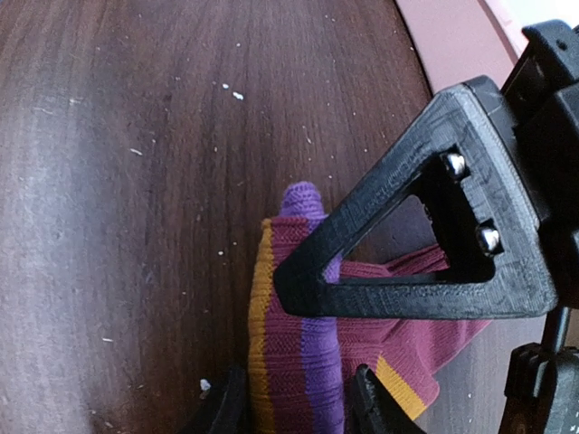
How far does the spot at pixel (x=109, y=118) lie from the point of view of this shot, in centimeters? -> Estimated at 9.5 cm.
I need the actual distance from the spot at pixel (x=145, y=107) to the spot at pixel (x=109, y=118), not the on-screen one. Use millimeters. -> It comes to 15 mm.
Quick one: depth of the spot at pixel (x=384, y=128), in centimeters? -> It's 17.3 cm away.
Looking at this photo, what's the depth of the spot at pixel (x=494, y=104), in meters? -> Maybe 0.063 m.
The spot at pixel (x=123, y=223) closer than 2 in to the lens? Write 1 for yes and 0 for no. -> 0
